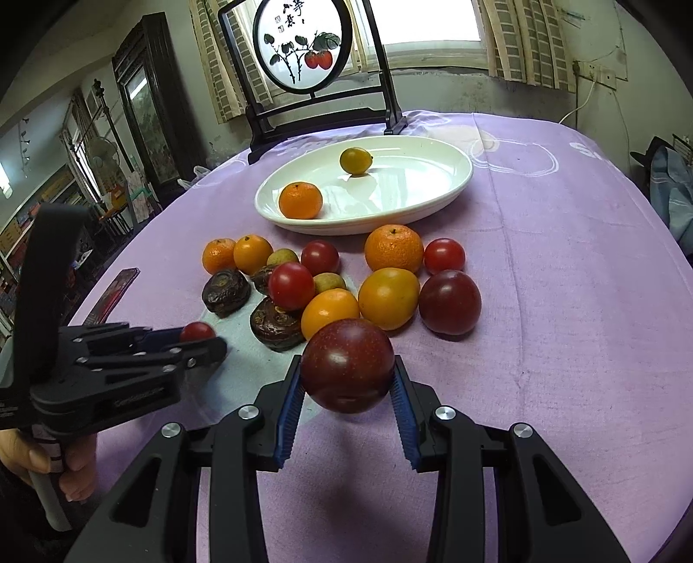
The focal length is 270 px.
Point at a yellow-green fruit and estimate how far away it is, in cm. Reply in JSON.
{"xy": [285, 255], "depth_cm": 22.0}
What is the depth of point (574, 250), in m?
0.168
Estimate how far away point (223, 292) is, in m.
0.206
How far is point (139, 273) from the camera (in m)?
0.327
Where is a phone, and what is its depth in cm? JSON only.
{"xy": [119, 286], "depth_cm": 31.5}
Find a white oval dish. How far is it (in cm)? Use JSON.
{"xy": [415, 176], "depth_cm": 29.7}
